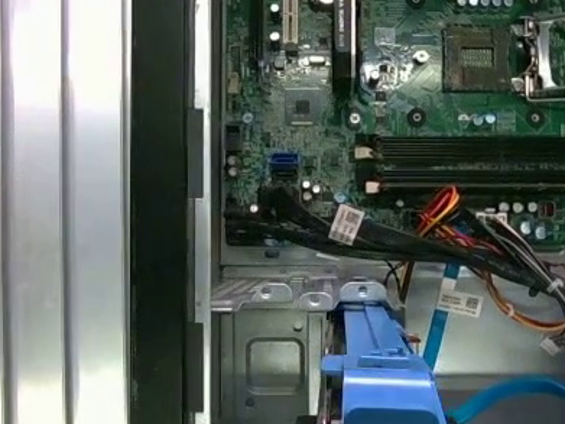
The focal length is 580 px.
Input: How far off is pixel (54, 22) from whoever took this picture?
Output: That's 39.3 centimeters.
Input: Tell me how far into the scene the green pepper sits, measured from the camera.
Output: I can't find the green pepper in this picture.
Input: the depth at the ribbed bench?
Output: It's about 39.3 centimeters away.
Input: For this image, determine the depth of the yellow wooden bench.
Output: I don't see the yellow wooden bench anywhere in the frame.
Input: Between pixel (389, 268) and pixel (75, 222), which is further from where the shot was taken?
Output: Pixel (75, 222), I'd say.
